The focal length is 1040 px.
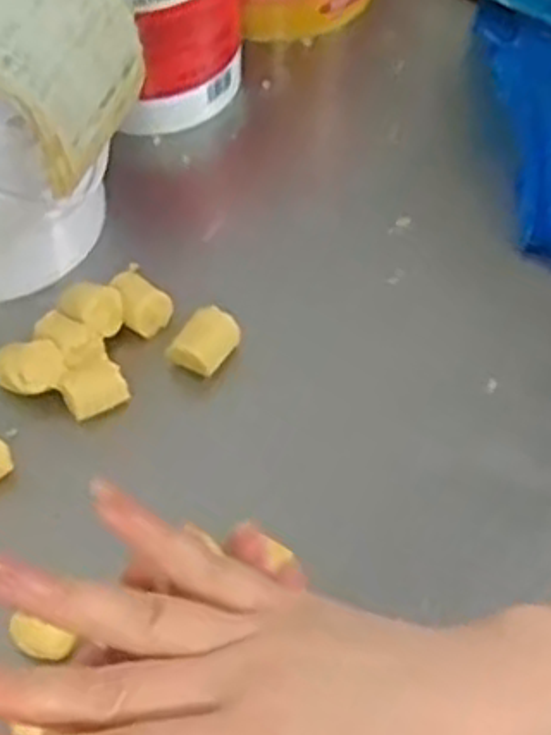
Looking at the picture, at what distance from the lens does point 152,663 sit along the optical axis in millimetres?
306

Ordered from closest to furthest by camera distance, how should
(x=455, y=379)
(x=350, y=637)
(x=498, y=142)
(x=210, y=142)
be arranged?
(x=350, y=637)
(x=455, y=379)
(x=498, y=142)
(x=210, y=142)

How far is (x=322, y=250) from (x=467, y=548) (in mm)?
276

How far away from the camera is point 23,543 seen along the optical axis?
70.6 cm

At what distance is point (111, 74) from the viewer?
72.5cm

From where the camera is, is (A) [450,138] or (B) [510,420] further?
(A) [450,138]

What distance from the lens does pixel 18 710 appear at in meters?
0.298

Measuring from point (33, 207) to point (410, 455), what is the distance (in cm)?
32.1

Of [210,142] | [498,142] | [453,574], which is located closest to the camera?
[453,574]

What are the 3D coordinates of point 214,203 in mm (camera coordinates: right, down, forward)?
(-58, -152, 996)

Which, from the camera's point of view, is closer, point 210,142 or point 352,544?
point 352,544

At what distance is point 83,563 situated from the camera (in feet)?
2.366

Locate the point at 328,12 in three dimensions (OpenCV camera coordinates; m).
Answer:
(0.047, -0.321, 0.993)

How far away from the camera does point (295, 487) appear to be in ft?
2.411

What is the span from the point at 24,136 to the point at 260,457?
269 millimetres

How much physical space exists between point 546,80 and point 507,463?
336mm

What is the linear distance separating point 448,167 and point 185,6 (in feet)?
0.799

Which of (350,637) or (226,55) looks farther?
(226,55)

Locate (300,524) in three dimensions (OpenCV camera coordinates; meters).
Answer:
(0.017, 0.109, 0.716)

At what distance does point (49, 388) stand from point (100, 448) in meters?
0.056

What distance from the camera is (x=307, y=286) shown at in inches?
32.11

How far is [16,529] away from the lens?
2.319 ft

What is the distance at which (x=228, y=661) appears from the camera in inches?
11.99
